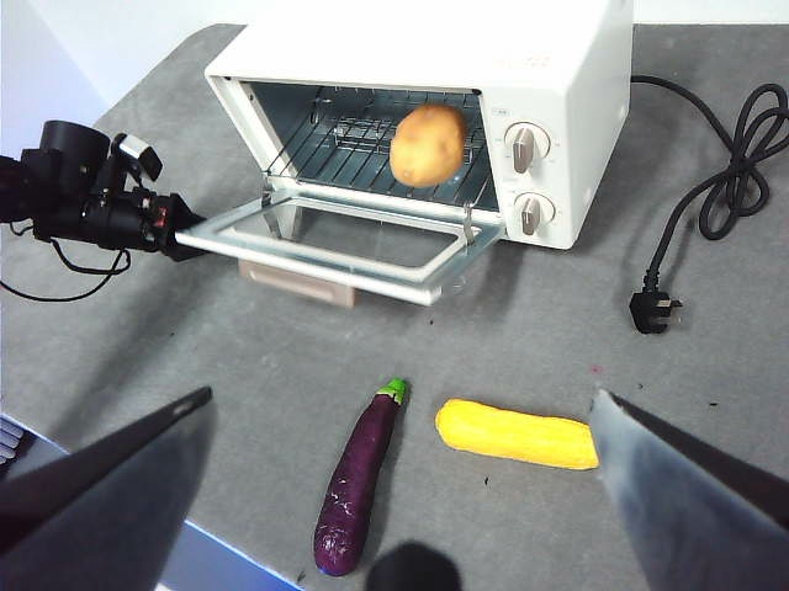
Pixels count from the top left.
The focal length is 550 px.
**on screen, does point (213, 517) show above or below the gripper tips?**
below

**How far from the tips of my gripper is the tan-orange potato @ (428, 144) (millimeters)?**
389 mm

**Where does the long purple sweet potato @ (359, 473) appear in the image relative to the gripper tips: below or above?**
below

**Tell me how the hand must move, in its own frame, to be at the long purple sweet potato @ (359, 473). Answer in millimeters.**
left: 34 mm, down: 215 mm, forward: 238 mm

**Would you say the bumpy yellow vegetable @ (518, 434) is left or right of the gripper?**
right

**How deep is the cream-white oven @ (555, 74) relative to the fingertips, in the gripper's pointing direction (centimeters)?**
31.2 cm

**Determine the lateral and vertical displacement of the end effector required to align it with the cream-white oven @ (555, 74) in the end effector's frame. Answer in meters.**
right: 0.108 m, up: 0.074 m

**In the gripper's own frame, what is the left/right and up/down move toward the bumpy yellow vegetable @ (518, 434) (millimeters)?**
right: 87 mm, down: 179 mm

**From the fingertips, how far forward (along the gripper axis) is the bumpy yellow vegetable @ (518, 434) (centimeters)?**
23.8 cm

